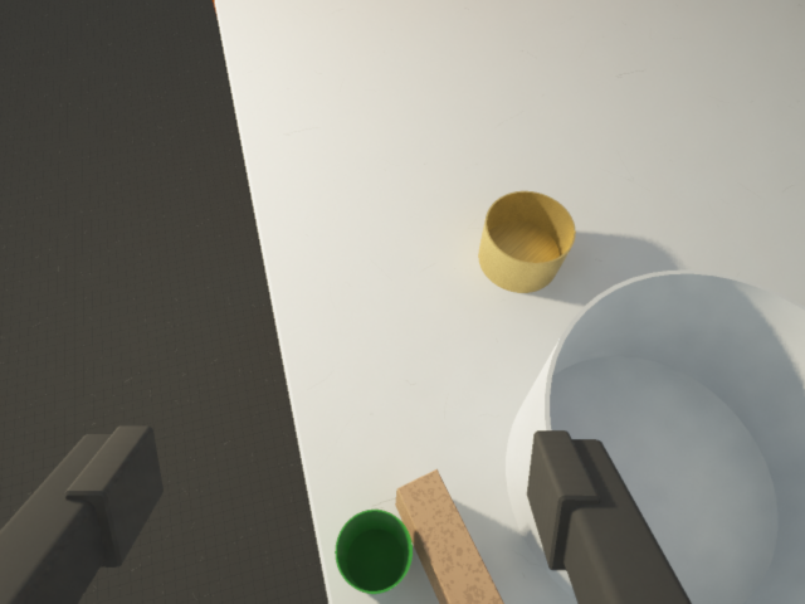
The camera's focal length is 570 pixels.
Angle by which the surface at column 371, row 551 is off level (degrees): 0°
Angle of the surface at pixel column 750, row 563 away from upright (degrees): 90°
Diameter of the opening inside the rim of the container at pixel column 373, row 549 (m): 0.039 m
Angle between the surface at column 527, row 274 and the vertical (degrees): 2°
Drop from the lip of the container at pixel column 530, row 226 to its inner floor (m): 0.036 m
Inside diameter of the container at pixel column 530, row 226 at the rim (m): 0.065 m
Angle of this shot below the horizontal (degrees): 61°
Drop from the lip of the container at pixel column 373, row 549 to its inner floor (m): 0.058 m
